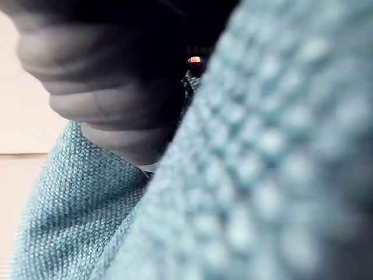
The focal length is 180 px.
> I want to know how far the cushion located at x=279, y=175 is from the camera.
2.9 centimeters
> What is the direct line distance between the cushion located at x=279, y=175 and point x=191, y=242?
2.0 centimeters
> Could you check if point x=96, y=53 is closer to the camera than 8 centimeters? Answer yes or no.
yes
